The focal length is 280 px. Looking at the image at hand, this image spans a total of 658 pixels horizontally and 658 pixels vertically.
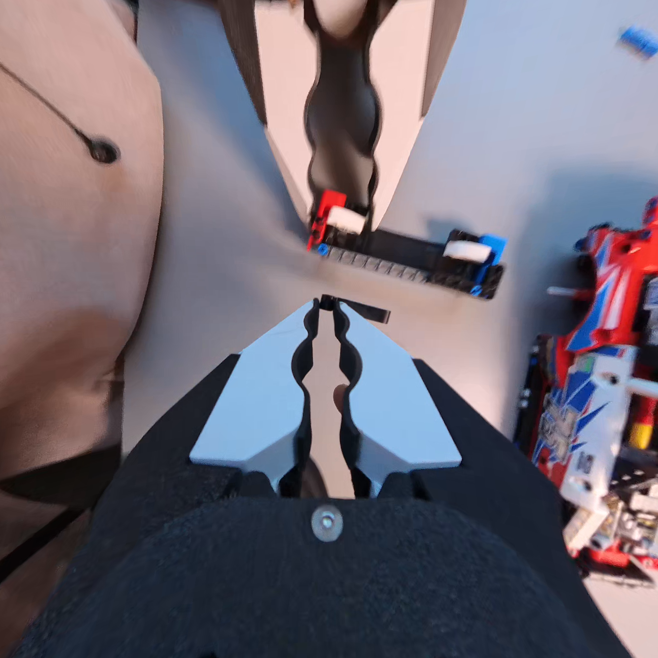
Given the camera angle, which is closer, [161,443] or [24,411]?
[161,443]

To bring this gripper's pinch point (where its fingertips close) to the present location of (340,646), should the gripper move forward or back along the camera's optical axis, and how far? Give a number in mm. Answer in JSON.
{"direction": "back", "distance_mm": 115}

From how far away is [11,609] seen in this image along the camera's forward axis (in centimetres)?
111.7

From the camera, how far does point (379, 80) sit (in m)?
0.125

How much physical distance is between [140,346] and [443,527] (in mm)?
234

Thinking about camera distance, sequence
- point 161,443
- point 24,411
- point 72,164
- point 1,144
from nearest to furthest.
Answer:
point 161,443
point 1,144
point 72,164
point 24,411

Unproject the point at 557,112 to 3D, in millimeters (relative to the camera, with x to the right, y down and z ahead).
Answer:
(151, -143, 183)

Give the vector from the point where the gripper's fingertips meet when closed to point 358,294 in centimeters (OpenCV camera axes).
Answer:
(2.2, -1.1, 4.8)

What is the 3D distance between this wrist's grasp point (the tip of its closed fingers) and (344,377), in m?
0.076

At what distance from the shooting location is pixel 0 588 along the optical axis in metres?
1.117

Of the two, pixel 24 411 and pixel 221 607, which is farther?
pixel 24 411

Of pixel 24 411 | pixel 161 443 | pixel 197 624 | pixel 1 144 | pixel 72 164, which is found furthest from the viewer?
pixel 24 411

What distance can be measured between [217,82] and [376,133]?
0.437 ft

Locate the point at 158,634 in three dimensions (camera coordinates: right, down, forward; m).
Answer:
(-0.023, 0.042, 0.038)

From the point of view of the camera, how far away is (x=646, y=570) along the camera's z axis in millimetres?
211

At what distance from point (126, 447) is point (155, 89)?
257 millimetres

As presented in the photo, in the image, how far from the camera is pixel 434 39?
116 mm

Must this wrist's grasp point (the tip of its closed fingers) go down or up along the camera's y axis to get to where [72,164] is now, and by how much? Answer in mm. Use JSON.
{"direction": "up", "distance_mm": 75}

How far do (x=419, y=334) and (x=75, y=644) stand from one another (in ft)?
0.644

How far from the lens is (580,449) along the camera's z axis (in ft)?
0.536

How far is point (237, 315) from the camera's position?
8.14 inches

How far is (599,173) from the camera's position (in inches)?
7.28

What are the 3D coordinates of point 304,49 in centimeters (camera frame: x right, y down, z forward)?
(-1.0, -12.0, 11.8)

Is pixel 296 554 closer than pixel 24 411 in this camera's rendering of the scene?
Yes

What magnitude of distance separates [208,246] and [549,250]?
0.242 metres

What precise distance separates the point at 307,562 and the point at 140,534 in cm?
3.2

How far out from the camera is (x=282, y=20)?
0.368ft
